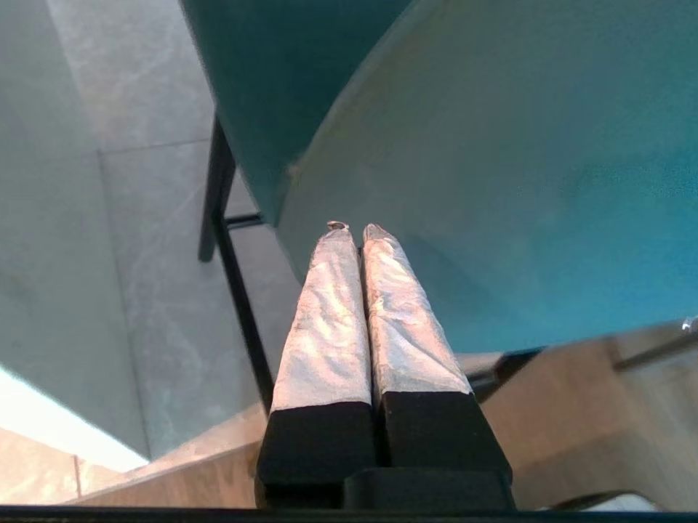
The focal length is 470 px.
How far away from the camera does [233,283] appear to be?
2.150ft

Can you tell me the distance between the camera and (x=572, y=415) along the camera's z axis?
89.6 centimetres

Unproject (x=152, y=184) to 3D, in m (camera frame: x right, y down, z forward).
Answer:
(-0.392, -0.154, 0.916)

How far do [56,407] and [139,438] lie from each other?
370 millimetres

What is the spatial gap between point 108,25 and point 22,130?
927mm

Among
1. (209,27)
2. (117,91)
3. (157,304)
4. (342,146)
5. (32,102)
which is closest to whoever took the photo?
(342,146)

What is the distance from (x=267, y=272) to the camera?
879mm

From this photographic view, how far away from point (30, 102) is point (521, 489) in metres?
0.879

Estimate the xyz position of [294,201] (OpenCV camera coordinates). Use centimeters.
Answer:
(-2.6, -2.8, 22.2)

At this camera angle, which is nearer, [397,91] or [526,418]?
[397,91]

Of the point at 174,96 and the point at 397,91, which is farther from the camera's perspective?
the point at 174,96

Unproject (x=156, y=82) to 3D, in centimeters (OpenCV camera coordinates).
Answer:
(-43.7, -40.7, 104.6)

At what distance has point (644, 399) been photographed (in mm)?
947

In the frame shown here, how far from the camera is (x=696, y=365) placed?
1.012m

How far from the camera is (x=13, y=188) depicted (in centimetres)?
29.9

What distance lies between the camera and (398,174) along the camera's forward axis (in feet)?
0.515

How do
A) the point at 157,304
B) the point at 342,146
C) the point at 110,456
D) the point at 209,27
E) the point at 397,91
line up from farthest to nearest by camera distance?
1. the point at 157,304
2. the point at 110,456
3. the point at 209,27
4. the point at 342,146
5. the point at 397,91

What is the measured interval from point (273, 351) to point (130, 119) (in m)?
0.595

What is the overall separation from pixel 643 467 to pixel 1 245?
1.032 metres

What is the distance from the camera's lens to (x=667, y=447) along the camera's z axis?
0.911 meters

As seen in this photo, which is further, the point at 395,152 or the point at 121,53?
the point at 121,53

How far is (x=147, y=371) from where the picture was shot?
2.431 feet

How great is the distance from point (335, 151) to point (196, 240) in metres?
0.762
